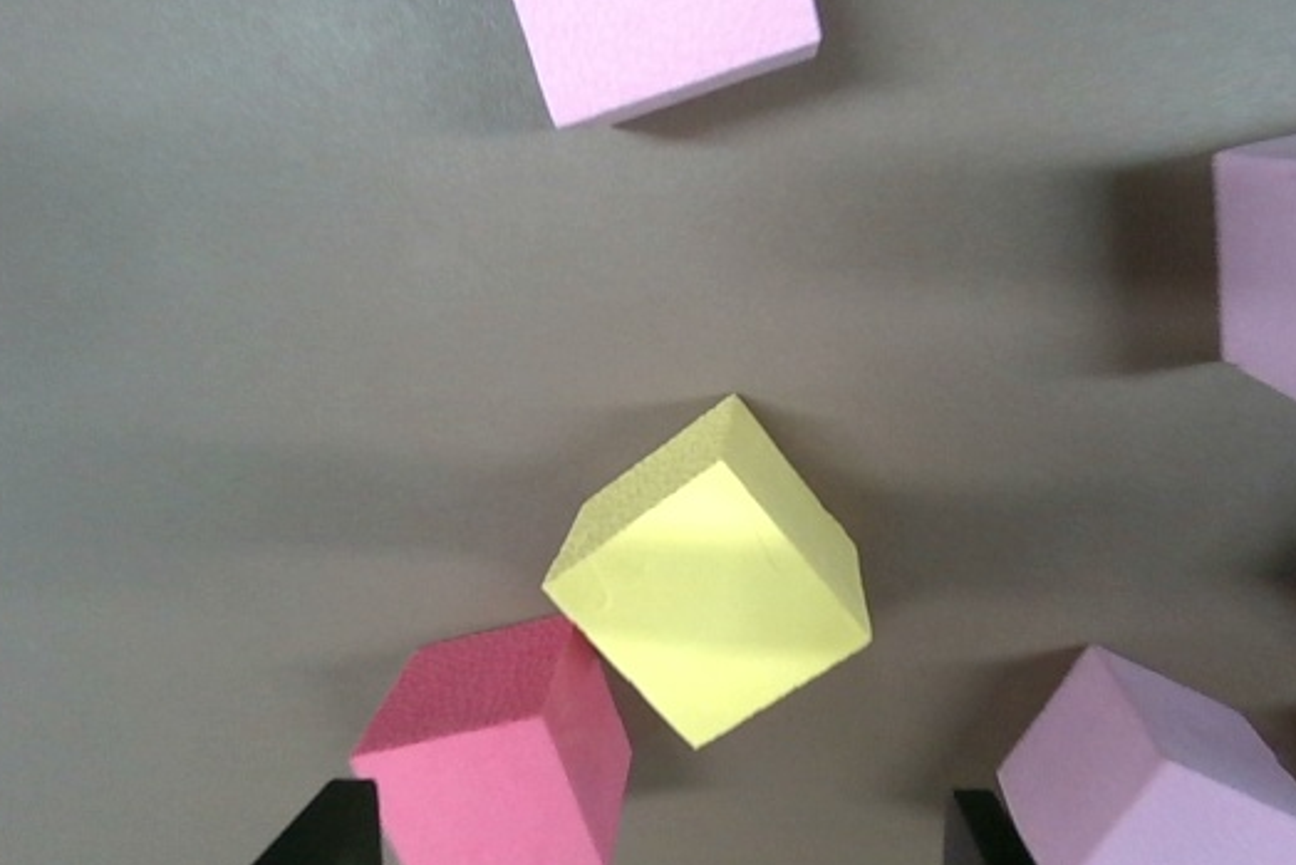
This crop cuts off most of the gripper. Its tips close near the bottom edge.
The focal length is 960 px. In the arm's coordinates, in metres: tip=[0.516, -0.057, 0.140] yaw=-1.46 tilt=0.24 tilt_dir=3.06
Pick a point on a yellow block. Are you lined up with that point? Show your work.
Yellow block: pixel (707, 573)
Spot straight below the gripper: (700, 601)
Offset right in the picture ~ 0.002 m
Offset up in the picture ~ 0.008 m
Picture right, in the arm's axes = (cos(yaw), sin(yaw)) = (cos(-1.46), sin(-1.46)) = (0.111, -0.994)
Picture up, in the arm's axes = (-sin(yaw), cos(yaw)) = (0.994, 0.111)
Move = offset right * picture right + offset up * picture up = 0.002 * (0.111, -0.994) + 0.008 * (0.994, 0.111) = (0.008, -0.001) m
Goal = tip + move = (0.516, -0.057) + (0.008, -0.001) = (0.524, -0.058) m
Distance to move = sqrt(0.008**2 + (-0.001)**2) = 0.008 m
Lined up (within 0.02 m)? 0.008 < 0.02, so yes
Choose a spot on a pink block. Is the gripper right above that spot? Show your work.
Pink block: pixel (494, 749)
Spot straight below the gripper: (700, 601)
Offset right in the picture ~ -0.060 m
Offset up in the picture ~ -0.049 m
Picture right, in the arm's axes = (cos(yaw), sin(yaw)) = (cos(-1.46), sin(-1.46)) = (0.111, -0.994)
Picture up, in the arm's axes = (-sin(yaw), cos(yaw)) = (0.994, 0.111)
Move = offset right * picture right + offset up * picture up = -0.060 * (0.111, -0.994) + (-0.049) * (0.994, 0.111) = (-0.055, 0.054) m
Goal = tip + move = (0.516, -0.057) + (-0.055, 0.054) = (0.461, -0.003) m
Distance to move = sqrt((-0.055)**2 + 0.054**2) = 0.077 m
Lined up (within 0.02 m)? 0.077 >= 0.02, so no
